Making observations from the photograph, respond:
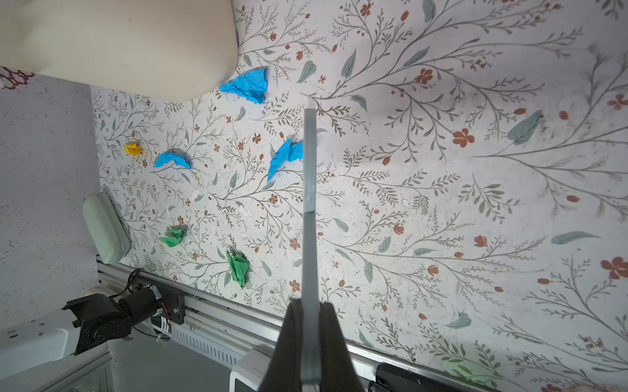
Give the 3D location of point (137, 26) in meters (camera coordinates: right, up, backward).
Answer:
(-0.184, 0.162, -0.230)

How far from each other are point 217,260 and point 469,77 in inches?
18.14

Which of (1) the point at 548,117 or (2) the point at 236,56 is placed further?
(2) the point at 236,56

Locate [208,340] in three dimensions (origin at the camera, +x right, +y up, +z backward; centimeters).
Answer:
(-21.3, -28.9, -45.1)

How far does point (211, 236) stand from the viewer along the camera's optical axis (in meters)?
0.424

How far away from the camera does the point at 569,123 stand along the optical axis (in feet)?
0.644

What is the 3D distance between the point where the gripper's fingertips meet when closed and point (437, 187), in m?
0.215

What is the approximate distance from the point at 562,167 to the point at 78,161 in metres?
0.991

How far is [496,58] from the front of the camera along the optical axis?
0.215 m

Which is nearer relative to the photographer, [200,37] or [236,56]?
[200,37]

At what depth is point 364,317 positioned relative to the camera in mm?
298

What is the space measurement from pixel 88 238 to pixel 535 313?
3.218 feet

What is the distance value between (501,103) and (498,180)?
2.83 inches

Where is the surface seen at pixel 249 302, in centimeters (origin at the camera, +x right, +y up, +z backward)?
(-11.3, -18.8, -39.4)

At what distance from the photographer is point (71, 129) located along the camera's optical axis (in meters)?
0.610

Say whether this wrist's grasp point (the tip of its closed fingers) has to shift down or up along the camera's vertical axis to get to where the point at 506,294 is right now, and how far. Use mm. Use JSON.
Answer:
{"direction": "down", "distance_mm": 50}

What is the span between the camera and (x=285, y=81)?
32.2 cm

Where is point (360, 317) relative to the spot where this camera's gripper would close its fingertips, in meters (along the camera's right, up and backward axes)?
(0.067, -0.112, -0.207)

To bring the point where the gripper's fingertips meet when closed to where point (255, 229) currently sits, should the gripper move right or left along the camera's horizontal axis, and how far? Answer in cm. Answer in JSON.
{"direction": "left", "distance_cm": 9.4}

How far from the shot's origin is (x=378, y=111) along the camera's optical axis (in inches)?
10.55

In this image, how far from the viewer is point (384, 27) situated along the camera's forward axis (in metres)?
0.257

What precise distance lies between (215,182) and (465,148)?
1.255 ft

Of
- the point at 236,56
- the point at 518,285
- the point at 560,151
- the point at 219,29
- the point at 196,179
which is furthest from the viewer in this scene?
the point at 196,179

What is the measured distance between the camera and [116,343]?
0.656 m

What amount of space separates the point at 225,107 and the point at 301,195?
0.661 feet

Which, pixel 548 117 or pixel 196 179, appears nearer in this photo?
pixel 548 117

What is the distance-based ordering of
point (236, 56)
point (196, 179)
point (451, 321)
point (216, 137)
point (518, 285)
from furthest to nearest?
point (196, 179), point (216, 137), point (236, 56), point (451, 321), point (518, 285)
